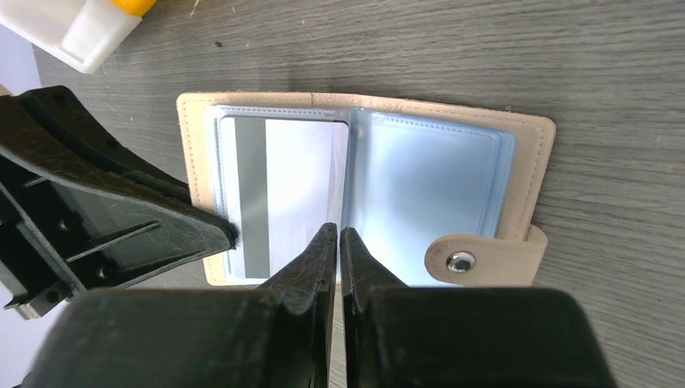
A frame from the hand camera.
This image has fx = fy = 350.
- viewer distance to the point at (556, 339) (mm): 31
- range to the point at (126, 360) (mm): 30
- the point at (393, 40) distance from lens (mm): 156
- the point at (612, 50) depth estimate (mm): 111
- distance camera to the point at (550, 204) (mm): 132
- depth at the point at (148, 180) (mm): 174
